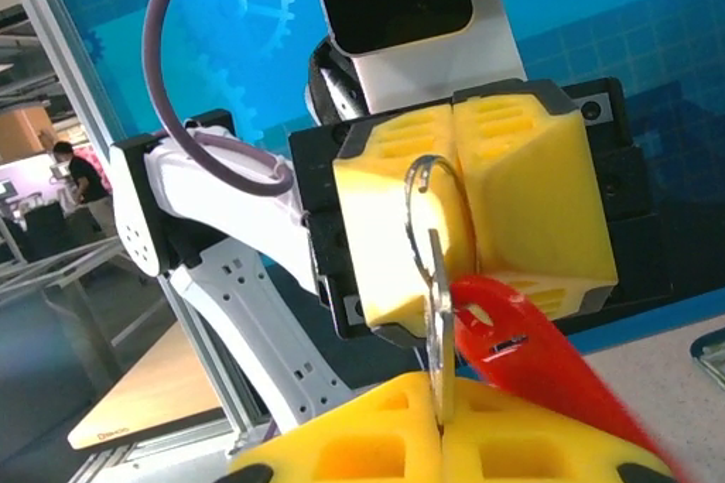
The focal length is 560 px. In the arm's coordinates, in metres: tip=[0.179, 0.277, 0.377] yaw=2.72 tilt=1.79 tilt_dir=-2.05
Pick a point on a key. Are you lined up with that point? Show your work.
Key: at (435, 308)
Where the gripper would land if lowered vertically: (442, 404)
Offset right in the picture ≈ 0.005 m
Offset up in the picture ≈ -0.009 m, after correcting for the viewing angle (in raw pixels, the point is above the landing spot)
Picture right, in the arm's axes = (cos(yaw), sin(yaw)) = (cos(2.72), sin(2.72)) = (-0.912, 0.409)
Picture up, in the arm's axes = (-sin(yaw), cos(yaw)) = (-0.409, -0.912)
Move = offset right × picture right + offset up × picture up = 0.005 × (-0.912, 0.409) + (-0.009) × (-0.409, -0.912) = (-0.001, 0.010) m
Target = tip + move = (0.179, 0.277) + (-0.001, 0.010) = (0.178, 0.287) m
Distance to move = √((-0.001)² + 0.010²) = 0.010 m
Lined up (within 0.02 m)? 0.010 < 0.02, so yes
